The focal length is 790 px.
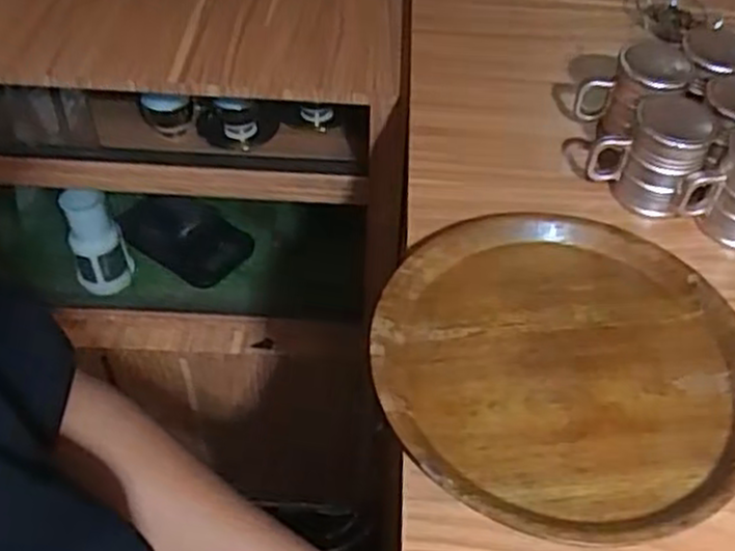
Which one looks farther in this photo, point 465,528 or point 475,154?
point 475,154

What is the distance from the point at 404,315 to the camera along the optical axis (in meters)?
0.616

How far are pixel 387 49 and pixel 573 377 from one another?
512 millimetres

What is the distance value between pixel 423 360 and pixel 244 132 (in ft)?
1.881

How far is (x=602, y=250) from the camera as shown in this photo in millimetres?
667

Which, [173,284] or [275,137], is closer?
[275,137]

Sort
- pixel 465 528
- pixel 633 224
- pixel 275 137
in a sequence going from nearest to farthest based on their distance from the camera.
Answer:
pixel 465 528, pixel 633 224, pixel 275 137

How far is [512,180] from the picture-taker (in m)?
0.735

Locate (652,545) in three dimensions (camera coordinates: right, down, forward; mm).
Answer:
(185, 176, 502)

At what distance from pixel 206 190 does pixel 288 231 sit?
300mm

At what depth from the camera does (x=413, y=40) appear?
0.902 meters

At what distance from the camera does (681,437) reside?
0.553 metres

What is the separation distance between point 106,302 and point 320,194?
441 millimetres

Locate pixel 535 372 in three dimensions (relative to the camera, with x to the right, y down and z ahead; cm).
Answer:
(12.6, 7.3, 58.6)

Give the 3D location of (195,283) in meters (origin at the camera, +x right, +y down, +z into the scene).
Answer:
(-0.269, 0.013, 1.254)

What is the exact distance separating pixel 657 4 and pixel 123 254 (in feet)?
2.670

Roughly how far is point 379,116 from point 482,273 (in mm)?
316

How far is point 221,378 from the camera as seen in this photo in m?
1.229

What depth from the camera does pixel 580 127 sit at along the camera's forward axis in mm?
785

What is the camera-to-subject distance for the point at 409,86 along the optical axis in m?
0.866

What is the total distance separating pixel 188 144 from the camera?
42.03 inches

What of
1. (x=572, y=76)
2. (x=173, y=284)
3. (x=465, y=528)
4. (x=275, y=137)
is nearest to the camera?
(x=465, y=528)

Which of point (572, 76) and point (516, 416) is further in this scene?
point (572, 76)
